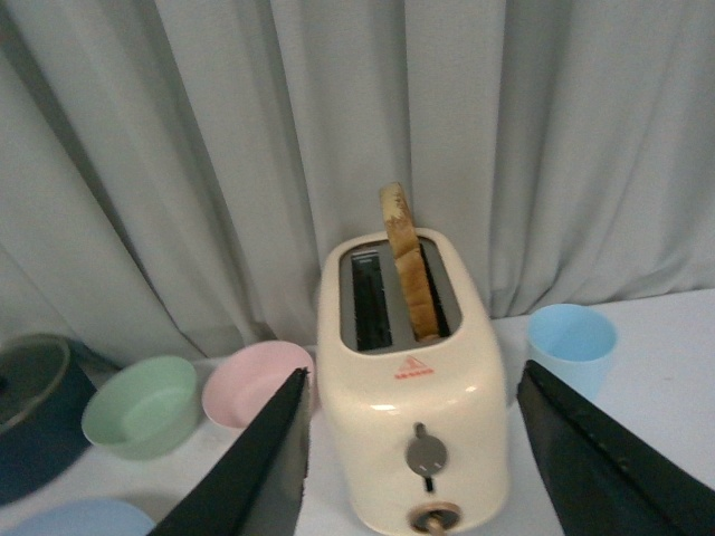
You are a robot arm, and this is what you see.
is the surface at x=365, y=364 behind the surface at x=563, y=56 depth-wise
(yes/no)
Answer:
no
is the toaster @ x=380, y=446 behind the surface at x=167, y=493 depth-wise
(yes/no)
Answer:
no
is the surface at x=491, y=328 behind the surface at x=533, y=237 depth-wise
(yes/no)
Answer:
no
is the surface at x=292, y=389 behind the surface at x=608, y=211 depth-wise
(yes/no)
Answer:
no
